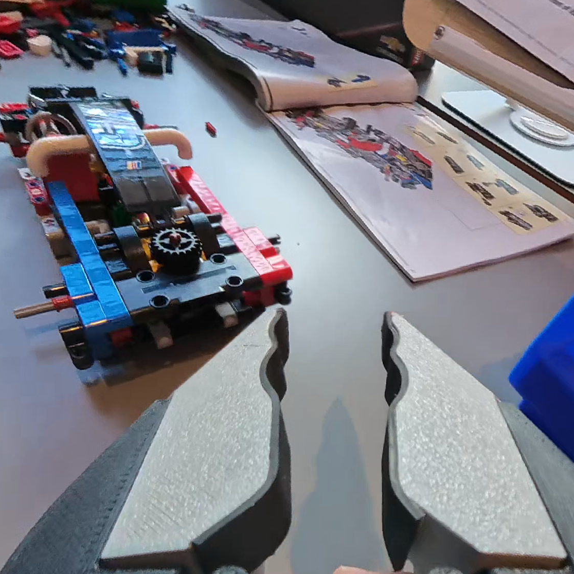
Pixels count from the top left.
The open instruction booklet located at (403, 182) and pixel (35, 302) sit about 28.6 cm from each other.
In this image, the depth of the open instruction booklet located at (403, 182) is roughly 37.0 cm.
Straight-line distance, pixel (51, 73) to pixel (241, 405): 44.7 cm.
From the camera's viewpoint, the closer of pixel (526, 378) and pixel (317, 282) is pixel (526, 378).
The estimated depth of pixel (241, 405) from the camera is 9.1 cm.
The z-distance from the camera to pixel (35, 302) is 23.1 cm.
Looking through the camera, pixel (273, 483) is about 6.9 cm away.
